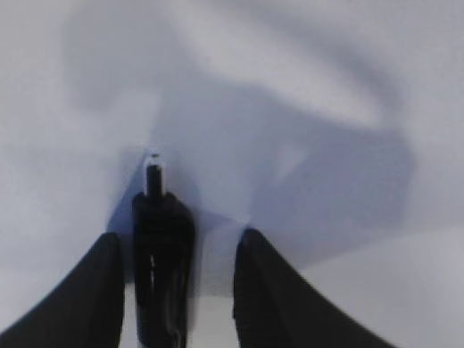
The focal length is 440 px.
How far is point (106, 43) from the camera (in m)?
0.10
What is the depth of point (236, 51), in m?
0.10
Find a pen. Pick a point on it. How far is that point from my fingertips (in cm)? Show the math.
Where the fingertips would meet: pixel (175, 243), depth ≈ 12.1 cm
Pen: pixel (163, 223), depth ≈ 10.7 cm
Forward = object depth − fingertip depth = 10.7 − 12.1 = -1.4 cm
Right of the fingertips ≈ -0.3 cm
Down from the fingertips ≈ -0.8 cm
Distance = √(forward² + right² + down²) = √((-1.4)² + (-0.3)² + (-0.8)²) = 1.6 cm
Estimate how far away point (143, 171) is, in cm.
11.0
